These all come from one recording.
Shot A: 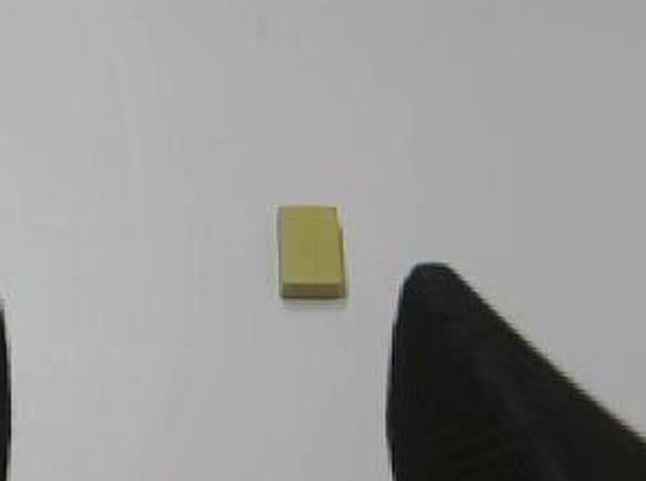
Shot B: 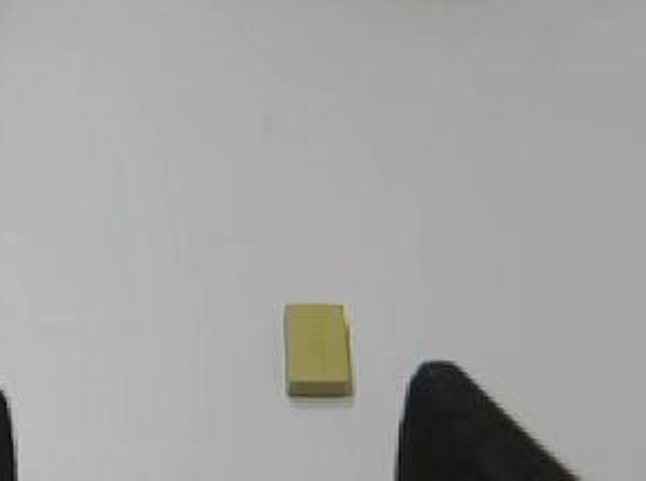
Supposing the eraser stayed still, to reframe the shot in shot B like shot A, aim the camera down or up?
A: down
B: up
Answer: A
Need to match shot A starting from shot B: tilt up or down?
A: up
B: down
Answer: B
